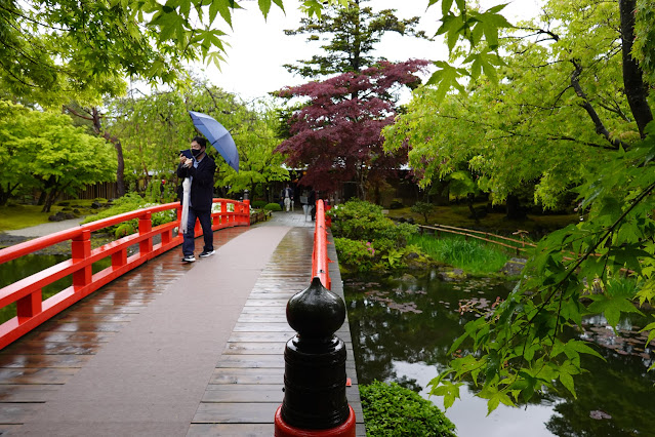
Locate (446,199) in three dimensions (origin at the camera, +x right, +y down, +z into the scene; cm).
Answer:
(714, -114, 2544)

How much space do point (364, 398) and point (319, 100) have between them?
36.5 ft

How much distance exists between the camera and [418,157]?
8609 mm

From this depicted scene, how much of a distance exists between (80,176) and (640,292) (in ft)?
87.3

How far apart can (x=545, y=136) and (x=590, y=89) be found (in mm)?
993

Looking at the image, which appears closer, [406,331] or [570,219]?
[406,331]

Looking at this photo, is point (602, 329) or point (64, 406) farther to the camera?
point (602, 329)

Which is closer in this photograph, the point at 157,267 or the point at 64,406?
the point at 64,406

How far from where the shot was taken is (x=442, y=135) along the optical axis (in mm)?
7750

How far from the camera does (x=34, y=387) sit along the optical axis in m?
2.88

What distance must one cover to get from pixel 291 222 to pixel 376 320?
11.4 metres

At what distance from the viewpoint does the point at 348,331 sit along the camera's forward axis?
4.03 m

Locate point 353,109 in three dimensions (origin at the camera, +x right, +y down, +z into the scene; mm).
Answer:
(847, -3606, 14000)

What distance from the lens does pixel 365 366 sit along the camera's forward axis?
6688mm

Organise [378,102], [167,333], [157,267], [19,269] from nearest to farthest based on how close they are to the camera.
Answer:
[167,333] → [157,267] → [19,269] → [378,102]

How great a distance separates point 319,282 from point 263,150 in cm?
2205

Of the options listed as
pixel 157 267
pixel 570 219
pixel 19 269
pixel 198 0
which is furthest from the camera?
pixel 570 219

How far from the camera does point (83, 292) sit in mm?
4914

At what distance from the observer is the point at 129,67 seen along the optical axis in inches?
239

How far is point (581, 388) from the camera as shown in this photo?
6.01 m

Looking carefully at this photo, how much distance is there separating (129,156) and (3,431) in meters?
25.0

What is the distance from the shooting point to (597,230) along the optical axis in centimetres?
138

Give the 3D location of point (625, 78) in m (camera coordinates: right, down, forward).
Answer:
(3.49, -1.64, 4.96)
